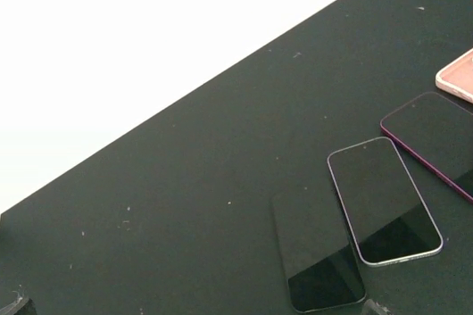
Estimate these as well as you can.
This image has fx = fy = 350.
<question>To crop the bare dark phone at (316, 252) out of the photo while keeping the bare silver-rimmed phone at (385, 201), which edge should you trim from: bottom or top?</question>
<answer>bottom</answer>
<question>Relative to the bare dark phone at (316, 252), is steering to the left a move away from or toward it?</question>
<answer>away from</answer>
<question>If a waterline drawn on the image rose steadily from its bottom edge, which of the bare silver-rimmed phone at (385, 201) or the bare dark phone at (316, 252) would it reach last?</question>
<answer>the bare silver-rimmed phone</answer>
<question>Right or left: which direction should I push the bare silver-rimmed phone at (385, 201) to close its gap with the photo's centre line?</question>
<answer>left</answer>
